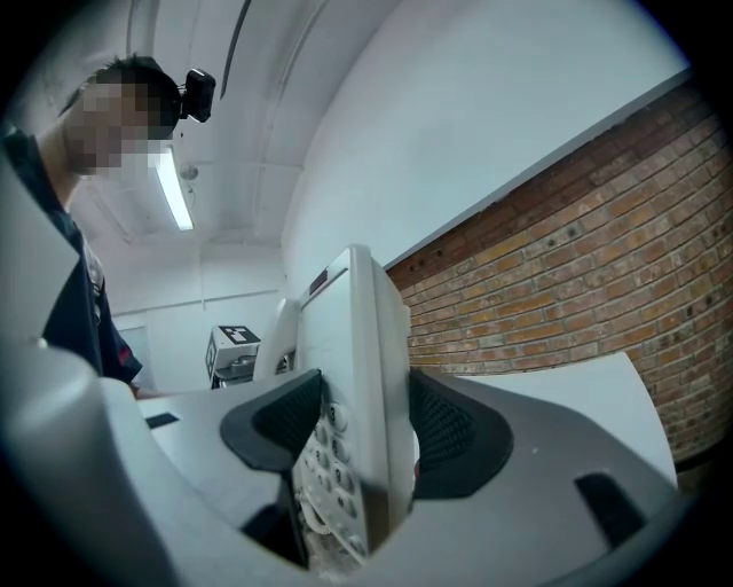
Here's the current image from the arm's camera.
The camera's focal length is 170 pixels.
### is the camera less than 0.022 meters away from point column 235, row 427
no

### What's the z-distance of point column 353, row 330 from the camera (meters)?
about 0.082 meters

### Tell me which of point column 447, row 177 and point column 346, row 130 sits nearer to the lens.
point column 447, row 177

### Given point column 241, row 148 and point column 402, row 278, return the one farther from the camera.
point column 241, row 148

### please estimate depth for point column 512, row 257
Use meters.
about 0.547 meters

